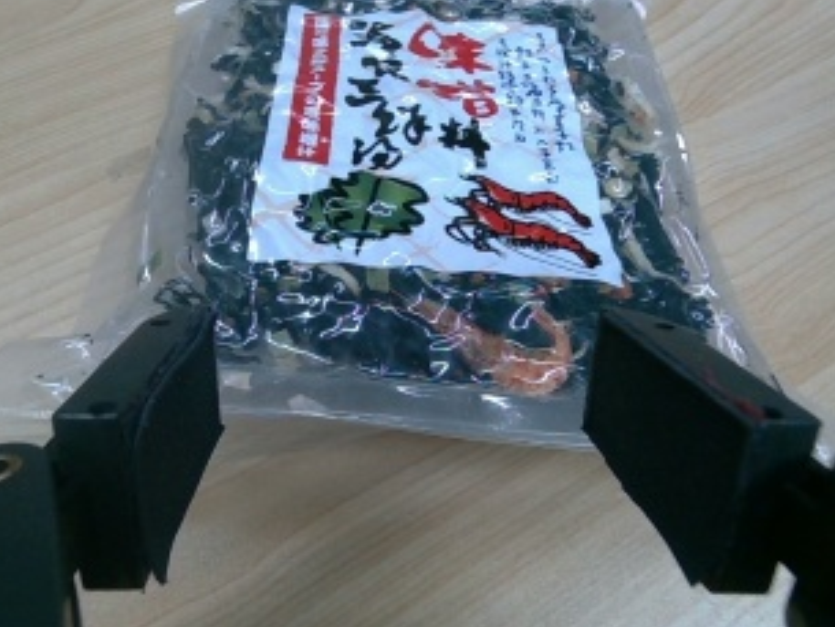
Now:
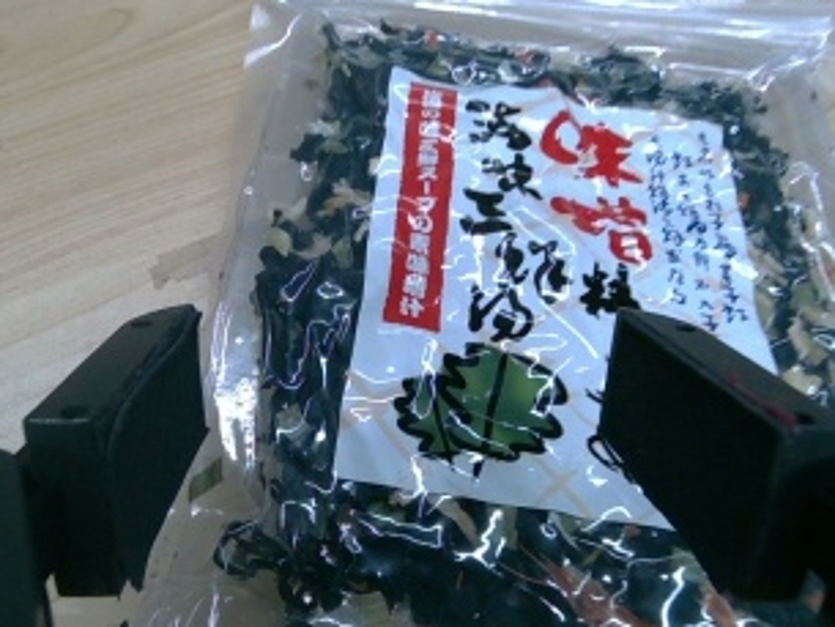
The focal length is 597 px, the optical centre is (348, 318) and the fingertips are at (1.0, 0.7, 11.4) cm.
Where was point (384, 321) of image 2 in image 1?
[283, 159]
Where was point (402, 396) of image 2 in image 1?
[299, 205]
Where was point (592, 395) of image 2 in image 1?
[449, 200]
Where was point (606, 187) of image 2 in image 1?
[464, 74]
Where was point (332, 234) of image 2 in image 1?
[243, 108]
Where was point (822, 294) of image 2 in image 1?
[635, 131]
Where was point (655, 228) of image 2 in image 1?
[501, 95]
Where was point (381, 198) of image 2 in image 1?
[281, 86]
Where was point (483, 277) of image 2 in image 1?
[363, 132]
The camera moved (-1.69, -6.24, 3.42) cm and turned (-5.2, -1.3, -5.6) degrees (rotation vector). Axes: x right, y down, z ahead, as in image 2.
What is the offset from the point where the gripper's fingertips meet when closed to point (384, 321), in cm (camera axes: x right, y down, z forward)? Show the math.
In image 1: (283, 159)
Lens distortion: small
Corrected for the turn = (283, 159) rotated by (5.2, 1.3, 5.6) degrees = (314, 95)
Disparity in y = 95 - 321 = -226 px
Pixels from centre = 95 - 318 = -223 px
Depth = (focal length × move down - pixels from centre × move ahead) / disparity = (597 × (-6.24) - (-223) × 3.42) / (-226) = (-3725.28 - (-762.66)) / (-226) = -2962.62 / (-226) = 13.1 cm
Right of the camera = (x - centre x) × depth / focal length = (384 - 348) × 13.1 / 597 = 0.8 cm
Down from the camera = (y - centre y) × depth / focal length = (321 - 318) × 13.1 / 597 = 0.1 cm
Offset = (right, down, depth) - fingertips = (0.8, 0.1, 13.1) - (1.0, 0.7, 11.4) = (-0.2, -0.6, 1.7) cm
Would closing now pinch that exact spot? no
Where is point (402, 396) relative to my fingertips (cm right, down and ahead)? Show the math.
In image 1: (299, 205)
Lens distortion: small
Corrected for the turn = (299, 205) rotated by (5.2, 1.3, 5.6) degrees = (326, 144)
Disparity in y = 144 - 396 = -252 px
Pixels from centre = 144 - 318 = -174 px
Depth = (focal length × move down - pixels from centre × move ahead) / disparity = (597 × (-6.24) - (-174) × 3.42) / (-252) = (-3725.28 - (-595.08)) / (-252) = -3130.2 / (-252) = 12.4 cm
Right of the camera = (x - centre x) × depth / focal length = (402 - 348) × 12.4 / 597 = 1.1 cm
Down from the camera = (y - centre y) × depth / focal length = (396 - 318) × 12.4 / 597 = 1.6 cm
Offset = (right, down, depth) - fingertips = (1.1, 1.6, 12.4) - (1.0, 0.7, 11.4) = (0.1, 0.9, 1.0) cm
Would closing now pinch that exact spot? maybe
